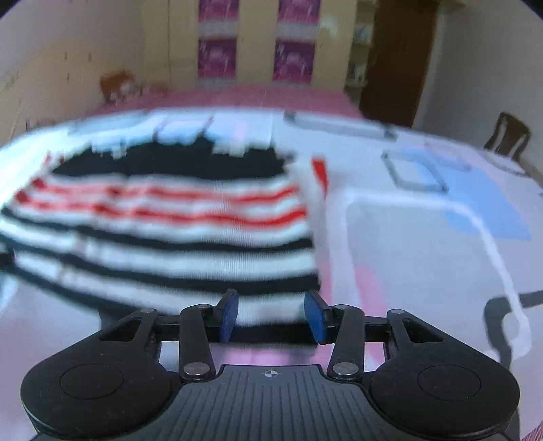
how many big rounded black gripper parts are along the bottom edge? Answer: There are two of them.
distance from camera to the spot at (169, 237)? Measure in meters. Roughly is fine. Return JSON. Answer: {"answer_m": 0.2}
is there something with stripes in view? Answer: Yes, a striped cloth-like item.
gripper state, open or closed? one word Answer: Open
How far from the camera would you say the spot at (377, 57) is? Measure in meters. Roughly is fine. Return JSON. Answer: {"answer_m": 2.2}
